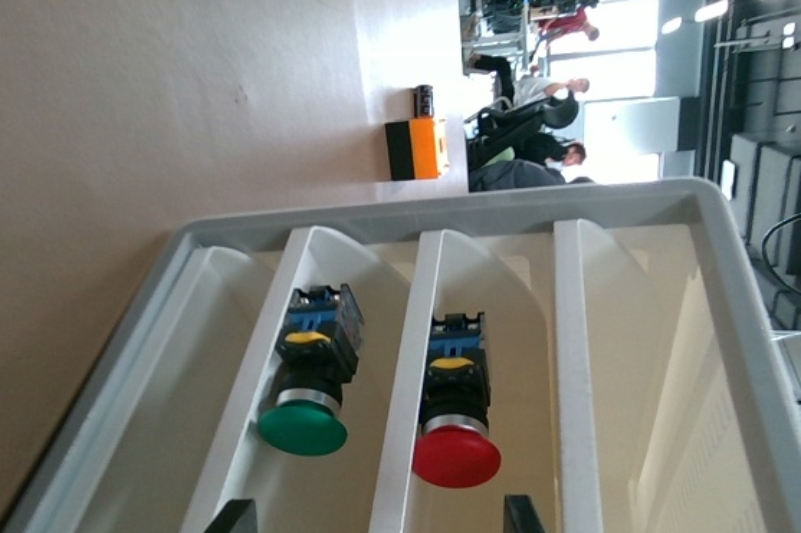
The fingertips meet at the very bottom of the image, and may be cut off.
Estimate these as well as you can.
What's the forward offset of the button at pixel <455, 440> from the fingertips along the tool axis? 5.5 cm
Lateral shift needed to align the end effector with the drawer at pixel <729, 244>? right by 14.2 cm
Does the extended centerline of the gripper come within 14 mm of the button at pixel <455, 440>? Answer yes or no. no
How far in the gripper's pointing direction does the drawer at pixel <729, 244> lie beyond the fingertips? 7.8 cm
